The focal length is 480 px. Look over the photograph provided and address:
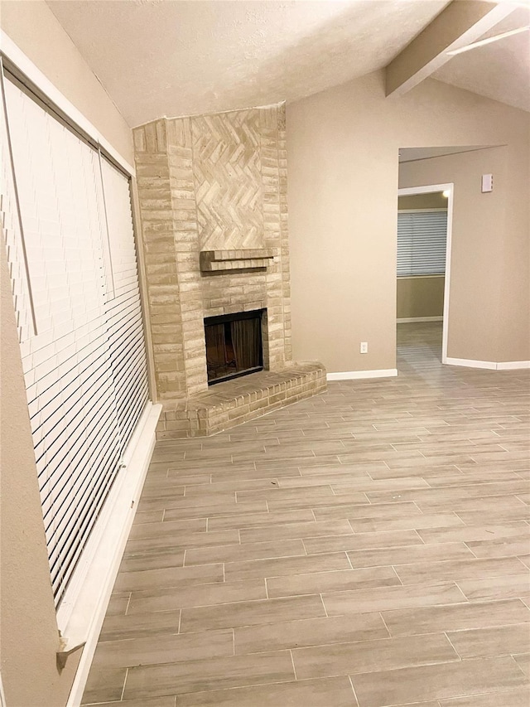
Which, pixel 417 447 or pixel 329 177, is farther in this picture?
pixel 329 177

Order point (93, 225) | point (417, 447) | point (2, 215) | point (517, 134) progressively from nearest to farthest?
point (2, 215)
point (93, 225)
point (417, 447)
point (517, 134)

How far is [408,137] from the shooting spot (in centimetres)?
495

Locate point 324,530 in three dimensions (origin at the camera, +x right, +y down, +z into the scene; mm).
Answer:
(311, 932, 2510)

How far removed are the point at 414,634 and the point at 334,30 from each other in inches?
144

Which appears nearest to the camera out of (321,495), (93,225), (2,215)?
(2,215)

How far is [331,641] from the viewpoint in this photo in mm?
1801

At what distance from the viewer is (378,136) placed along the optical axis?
4.93m

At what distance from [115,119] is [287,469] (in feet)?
8.33

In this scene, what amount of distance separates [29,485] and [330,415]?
319 cm

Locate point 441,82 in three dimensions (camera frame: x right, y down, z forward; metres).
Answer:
(1.80, -2.75, 4.86)

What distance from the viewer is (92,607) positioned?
1.71m

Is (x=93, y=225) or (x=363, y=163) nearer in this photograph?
(x=93, y=225)

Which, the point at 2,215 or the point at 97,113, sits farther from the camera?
the point at 97,113

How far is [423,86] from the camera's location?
484 cm

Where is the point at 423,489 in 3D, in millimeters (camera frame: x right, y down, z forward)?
(960, 822, 2889)

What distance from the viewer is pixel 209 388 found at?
434cm

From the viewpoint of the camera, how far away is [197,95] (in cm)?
346

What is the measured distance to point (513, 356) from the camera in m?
5.48

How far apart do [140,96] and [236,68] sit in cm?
71

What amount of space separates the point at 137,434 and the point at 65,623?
1.72 meters

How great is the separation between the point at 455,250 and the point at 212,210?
2996mm

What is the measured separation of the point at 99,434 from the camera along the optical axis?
232 centimetres
